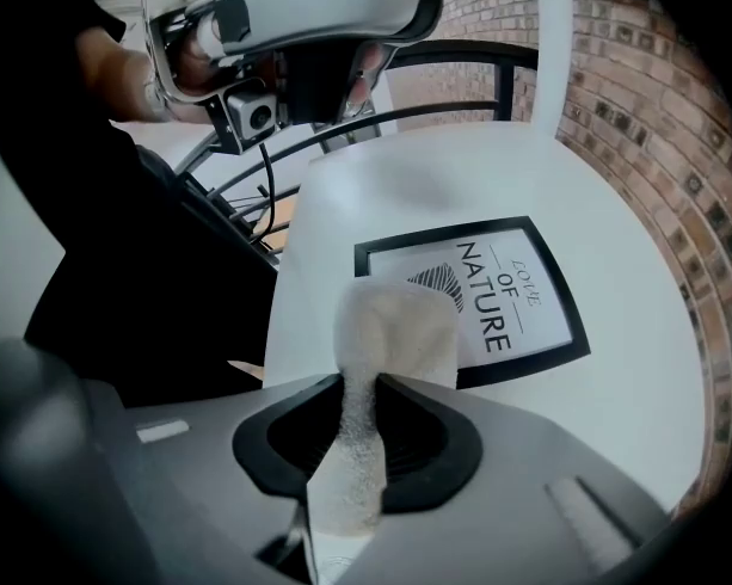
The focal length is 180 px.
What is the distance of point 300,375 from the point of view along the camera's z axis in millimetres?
152

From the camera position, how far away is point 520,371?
109 millimetres

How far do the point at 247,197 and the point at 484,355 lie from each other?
4.053 m

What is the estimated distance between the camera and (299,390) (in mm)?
80

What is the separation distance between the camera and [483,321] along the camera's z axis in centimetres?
13.3

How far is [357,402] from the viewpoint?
0.322 feet

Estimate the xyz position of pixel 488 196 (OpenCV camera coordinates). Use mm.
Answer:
(153, -119, 182)

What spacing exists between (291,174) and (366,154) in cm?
310.7

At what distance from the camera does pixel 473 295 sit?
0.144 metres

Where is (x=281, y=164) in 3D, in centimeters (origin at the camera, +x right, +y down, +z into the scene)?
(-136.6, -206.3, 236.3)

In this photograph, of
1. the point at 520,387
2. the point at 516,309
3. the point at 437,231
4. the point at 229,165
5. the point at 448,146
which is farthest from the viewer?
the point at 229,165

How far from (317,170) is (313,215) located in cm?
16.0

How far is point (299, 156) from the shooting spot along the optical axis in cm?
240.6

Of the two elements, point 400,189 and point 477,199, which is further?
point 400,189

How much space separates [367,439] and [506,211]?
0.256 metres

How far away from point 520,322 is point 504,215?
0.408ft

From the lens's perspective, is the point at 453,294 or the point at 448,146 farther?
the point at 448,146

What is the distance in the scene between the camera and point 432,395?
0.247ft

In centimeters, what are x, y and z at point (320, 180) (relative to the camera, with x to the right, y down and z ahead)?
(-8.3, -20.4, 29.2)

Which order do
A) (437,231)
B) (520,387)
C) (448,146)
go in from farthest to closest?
(448,146) > (437,231) > (520,387)

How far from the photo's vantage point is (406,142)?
29.0 centimetres

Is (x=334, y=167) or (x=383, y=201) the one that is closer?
(x=383, y=201)

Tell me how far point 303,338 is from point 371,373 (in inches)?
3.57
